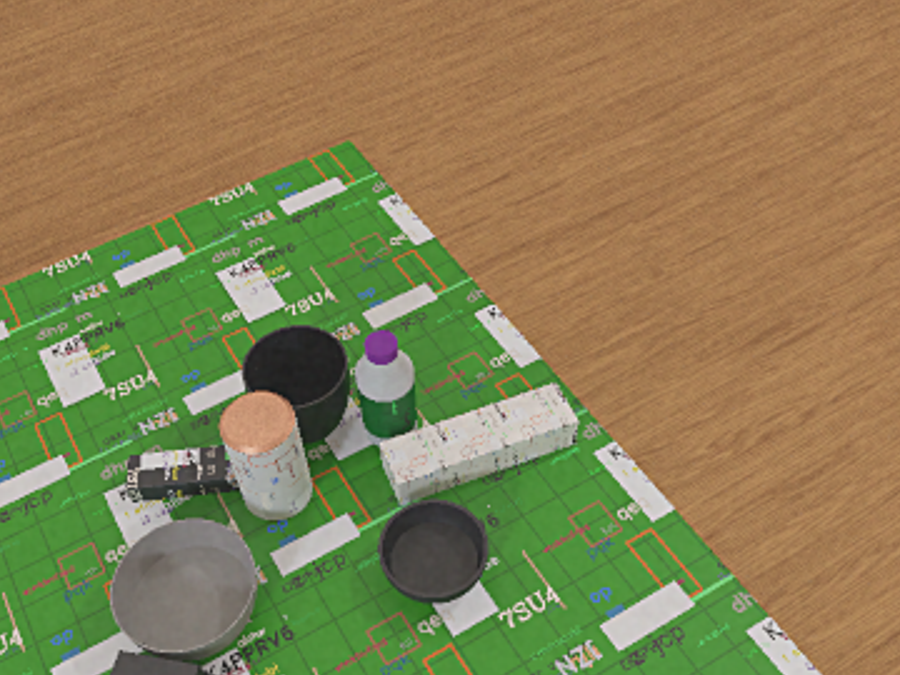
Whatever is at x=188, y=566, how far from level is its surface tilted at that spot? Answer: ~0 degrees
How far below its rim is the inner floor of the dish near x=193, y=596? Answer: ~4 centimetres
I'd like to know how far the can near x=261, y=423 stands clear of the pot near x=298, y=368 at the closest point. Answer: ~1 centimetre
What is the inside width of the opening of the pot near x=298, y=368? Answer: ~10 centimetres
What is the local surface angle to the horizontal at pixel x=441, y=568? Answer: ~0 degrees
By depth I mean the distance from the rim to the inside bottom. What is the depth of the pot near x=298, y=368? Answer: ~8 centimetres
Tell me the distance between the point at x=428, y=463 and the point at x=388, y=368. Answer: ~10 centimetres
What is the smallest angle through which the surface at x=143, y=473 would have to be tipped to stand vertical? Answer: ~88 degrees
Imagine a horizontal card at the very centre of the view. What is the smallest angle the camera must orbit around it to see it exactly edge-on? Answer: ~50 degrees
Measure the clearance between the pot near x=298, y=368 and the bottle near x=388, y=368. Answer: ~1 centimetre
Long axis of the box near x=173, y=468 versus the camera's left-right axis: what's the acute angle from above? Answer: ~7 degrees
